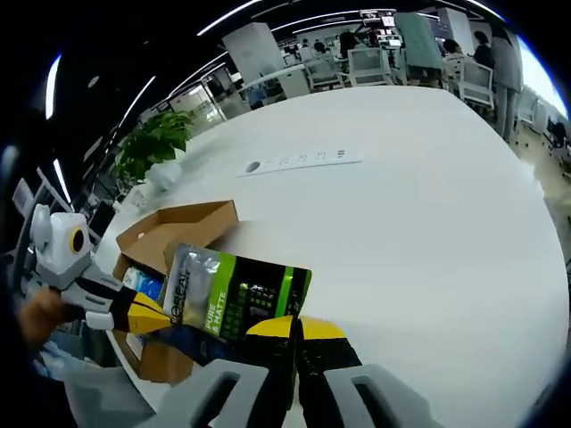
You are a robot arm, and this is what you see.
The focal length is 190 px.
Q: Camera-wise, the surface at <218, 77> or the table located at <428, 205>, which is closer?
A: table located at <428, 205>
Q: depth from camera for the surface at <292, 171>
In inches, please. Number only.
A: 14.4
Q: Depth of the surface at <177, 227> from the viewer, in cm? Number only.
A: 36.3
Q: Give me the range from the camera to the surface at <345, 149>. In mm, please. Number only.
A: 353
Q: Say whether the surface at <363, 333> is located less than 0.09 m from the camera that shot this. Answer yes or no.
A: no
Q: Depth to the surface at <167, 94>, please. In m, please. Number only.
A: 3.943
